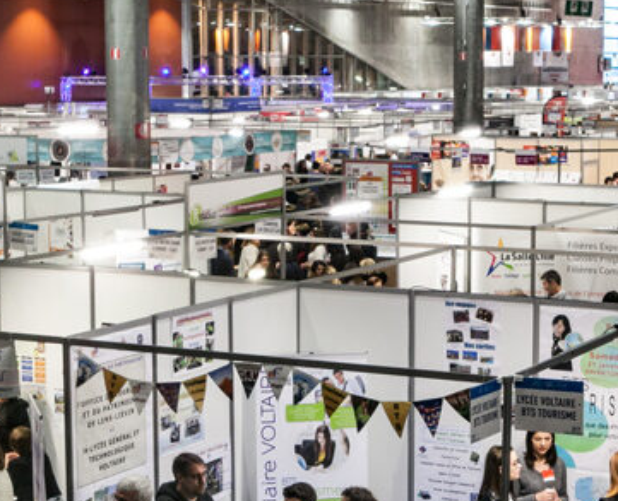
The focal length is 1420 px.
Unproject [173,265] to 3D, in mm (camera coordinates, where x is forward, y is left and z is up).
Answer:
(13584, 1288, -148)

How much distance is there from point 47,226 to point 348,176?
480 cm

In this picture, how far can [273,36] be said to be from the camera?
49925 millimetres

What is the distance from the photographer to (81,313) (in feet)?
34.4

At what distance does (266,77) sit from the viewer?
45.1 meters

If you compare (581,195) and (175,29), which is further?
(175,29)

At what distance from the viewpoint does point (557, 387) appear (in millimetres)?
5975

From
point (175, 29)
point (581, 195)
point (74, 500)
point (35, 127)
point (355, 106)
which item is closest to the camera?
point (74, 500)

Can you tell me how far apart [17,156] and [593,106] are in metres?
23.1

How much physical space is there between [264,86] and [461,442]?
37.0 m

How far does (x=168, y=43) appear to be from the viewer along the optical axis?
44831 millimetres

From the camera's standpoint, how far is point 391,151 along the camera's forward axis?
936 inches

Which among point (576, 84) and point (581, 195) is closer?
point (581, 195)

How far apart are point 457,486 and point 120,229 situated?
6.95 meters

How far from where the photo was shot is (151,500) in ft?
21.6

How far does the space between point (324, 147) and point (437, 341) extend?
16137 mm

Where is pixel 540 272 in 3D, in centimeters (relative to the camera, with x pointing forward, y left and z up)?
(1354, -221, -21)

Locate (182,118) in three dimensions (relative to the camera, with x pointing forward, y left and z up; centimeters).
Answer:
(2947, 260, 271)

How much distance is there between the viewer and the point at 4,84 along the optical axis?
39879mm

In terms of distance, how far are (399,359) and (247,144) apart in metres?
12.6

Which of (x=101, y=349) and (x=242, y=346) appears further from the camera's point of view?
(x=242, y=346)

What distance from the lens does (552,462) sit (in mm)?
8007

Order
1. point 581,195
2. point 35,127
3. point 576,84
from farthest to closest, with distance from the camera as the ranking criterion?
point 576,84 > point 35,127 > point 581,195
